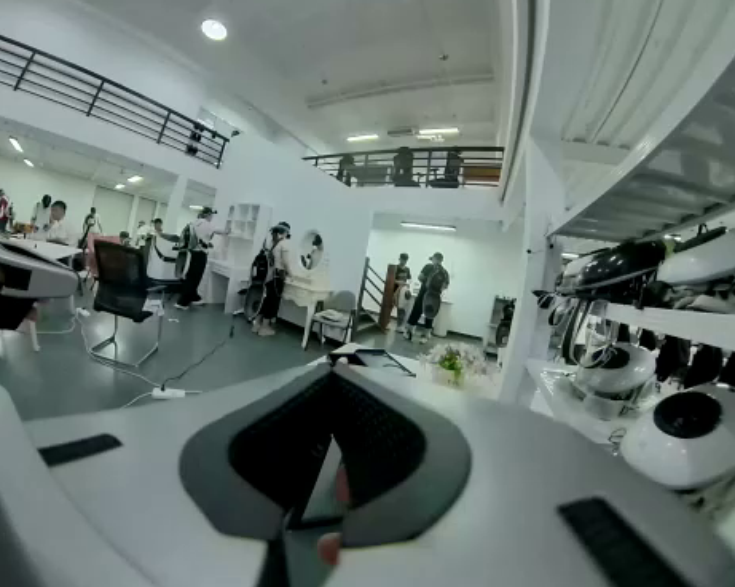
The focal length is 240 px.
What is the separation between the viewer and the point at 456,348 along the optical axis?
2.957 feet

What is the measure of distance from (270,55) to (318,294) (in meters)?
6.01

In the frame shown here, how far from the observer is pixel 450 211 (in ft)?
13.64

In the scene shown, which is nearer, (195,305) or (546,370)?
(546,370)

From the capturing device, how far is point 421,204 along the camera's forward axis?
4367 mm

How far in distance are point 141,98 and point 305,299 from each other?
5200 millimetres

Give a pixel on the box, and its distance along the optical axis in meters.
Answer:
[370,358], 0.936 meters

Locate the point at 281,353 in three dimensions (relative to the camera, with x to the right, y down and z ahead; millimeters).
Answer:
(-978, 716, 2703)

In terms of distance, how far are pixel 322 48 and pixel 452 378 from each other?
6623mm

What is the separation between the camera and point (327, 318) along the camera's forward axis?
281.8 centimetres

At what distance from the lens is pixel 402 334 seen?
4687 millimetres

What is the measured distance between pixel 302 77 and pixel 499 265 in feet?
22.39

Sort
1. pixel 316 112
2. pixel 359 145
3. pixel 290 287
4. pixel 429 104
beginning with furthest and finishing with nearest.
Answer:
pixel 359 145
pixel 316 112
pixel 429 104
pixel 290 287

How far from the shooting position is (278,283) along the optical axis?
310.4 centimetres

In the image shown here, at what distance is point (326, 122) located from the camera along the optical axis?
22.539 feet

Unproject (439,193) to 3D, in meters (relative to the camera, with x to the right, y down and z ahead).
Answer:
(1.354, -1.783, 4.156)

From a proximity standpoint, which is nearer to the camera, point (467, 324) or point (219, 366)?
point (219, 366)

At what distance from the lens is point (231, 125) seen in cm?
486.6
